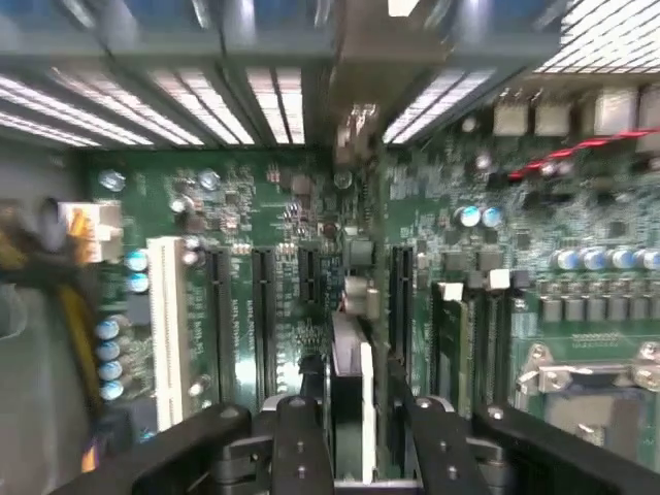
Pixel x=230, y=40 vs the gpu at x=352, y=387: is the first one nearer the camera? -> yes
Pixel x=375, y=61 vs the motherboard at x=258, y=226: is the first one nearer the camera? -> yes
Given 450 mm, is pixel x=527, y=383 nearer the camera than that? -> yes
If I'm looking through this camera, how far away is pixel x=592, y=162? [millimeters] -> ~184 mm
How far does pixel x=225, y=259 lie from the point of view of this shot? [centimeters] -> ~18.0 cm
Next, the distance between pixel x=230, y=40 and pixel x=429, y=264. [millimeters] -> ~138 mm
